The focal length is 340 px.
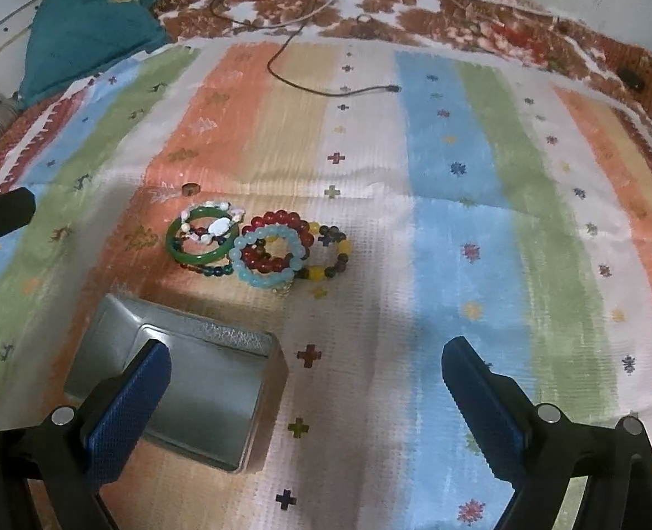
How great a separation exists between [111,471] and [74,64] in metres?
0.88

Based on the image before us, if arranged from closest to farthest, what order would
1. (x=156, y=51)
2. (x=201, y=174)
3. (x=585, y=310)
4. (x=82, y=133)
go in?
(x=585, y=310) → (x=201, y=174) → (x=82, y=133) → (x=156, y=51)

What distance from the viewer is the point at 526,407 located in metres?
0.07

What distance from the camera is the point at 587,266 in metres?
0.30

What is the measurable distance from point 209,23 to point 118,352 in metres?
0.79

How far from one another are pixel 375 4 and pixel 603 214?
68.3 cm

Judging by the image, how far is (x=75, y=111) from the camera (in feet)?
1.59

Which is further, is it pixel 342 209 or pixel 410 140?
pixel 410 140

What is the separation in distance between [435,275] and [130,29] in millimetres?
847

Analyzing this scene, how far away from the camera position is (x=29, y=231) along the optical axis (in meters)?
0.33

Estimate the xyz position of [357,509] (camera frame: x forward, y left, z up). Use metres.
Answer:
(0.195, -0.024, -0.172)

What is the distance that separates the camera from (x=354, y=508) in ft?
0.64

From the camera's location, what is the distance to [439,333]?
0.27 meters

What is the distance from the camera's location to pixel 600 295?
0.28m

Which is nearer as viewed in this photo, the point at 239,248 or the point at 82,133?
the point at 239,248

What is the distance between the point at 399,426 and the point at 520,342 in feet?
0.44

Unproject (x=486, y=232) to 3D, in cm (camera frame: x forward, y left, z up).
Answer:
(32.3, -16.5, 3.2)

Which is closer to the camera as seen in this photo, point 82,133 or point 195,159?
point 195,159

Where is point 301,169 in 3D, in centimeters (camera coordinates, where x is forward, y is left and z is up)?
(37.4, 2.7, 10.8)

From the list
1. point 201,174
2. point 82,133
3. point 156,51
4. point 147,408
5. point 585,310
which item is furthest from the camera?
point 156,51

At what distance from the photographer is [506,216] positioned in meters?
0.33

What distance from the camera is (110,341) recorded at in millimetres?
226

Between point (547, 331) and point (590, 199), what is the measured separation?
0.23 metres
